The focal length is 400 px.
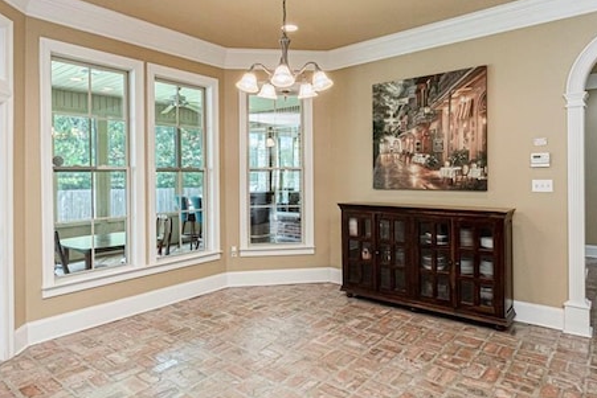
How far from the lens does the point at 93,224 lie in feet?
13.8

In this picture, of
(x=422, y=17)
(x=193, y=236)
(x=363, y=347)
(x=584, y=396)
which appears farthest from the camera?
(x=193, y=236)

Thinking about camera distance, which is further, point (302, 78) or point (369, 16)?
point (302, 78)

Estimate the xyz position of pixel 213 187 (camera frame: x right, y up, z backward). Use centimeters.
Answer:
(-110, 17, -530)

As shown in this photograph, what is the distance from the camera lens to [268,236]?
5.63 meters

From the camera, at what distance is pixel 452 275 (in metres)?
4.08

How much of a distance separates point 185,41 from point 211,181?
69.4 inches

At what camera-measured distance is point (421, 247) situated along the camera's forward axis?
432cm

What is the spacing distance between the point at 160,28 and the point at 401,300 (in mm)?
4063

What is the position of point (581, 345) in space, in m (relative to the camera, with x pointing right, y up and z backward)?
(2.45, -1.26, -3.51)

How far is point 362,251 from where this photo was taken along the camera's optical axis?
15.9ft

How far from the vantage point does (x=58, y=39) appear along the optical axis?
148 inches

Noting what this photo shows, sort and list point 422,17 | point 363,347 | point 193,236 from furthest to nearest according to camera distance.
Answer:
point 193,236 → point 422,17 → point 363,347

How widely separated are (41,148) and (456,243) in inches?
160

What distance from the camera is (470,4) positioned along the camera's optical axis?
385cm

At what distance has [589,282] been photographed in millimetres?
5524

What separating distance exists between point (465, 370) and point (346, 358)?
908mm

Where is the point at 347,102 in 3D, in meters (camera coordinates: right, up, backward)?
(0.67, 1.32, -5.38)

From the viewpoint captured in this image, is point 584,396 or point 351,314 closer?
point 584,396

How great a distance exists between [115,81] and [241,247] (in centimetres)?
256

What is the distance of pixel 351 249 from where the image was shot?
16.2ft

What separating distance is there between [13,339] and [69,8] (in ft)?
9.83

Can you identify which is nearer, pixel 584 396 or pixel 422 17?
pixel 584 396
